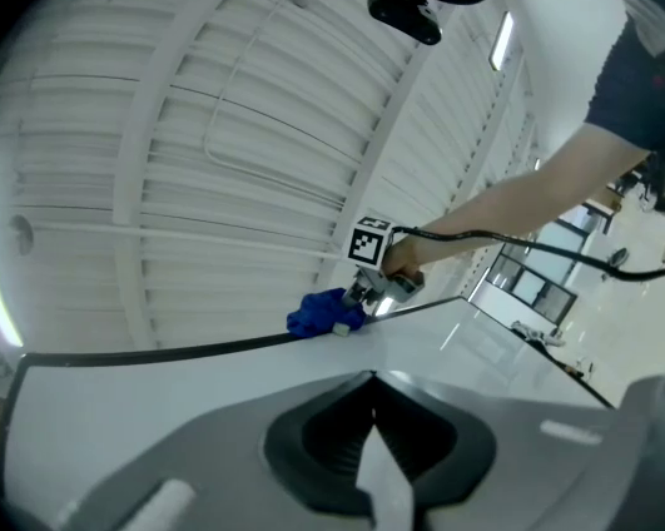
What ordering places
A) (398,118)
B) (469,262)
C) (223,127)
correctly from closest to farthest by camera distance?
(223,127), (398,118), (469,262)

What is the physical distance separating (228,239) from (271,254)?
1.187 ft

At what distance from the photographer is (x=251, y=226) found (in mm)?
1279

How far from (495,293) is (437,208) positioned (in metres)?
3.669

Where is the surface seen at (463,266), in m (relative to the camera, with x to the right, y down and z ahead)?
(2.562, -0.024, 3.201)

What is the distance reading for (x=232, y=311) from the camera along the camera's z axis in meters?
1.503

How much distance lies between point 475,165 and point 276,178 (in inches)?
97.51

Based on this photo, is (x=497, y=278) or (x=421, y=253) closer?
(x=421, y=253)

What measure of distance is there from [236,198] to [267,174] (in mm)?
244

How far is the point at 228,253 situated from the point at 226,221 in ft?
0.749

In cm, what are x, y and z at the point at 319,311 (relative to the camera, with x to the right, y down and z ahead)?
(-2.3, 8.2, 33.7)

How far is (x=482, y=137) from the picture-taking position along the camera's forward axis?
1846 millimetres

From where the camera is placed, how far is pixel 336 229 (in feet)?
5.027

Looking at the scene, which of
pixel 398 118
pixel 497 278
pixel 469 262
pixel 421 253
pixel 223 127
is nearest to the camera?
pixel 421 253

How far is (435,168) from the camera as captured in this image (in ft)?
5.981

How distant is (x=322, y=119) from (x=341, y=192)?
1.783 feet

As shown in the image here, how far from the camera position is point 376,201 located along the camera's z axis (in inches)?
66.77

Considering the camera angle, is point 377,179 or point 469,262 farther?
point 469,262

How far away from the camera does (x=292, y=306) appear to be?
5.902 feet

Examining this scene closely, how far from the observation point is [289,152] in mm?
1155

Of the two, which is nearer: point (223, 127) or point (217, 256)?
point (223, 127)

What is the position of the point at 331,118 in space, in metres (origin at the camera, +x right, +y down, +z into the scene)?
(-0.040, -0.991, 1.133)

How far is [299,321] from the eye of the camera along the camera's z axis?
1.068 ft
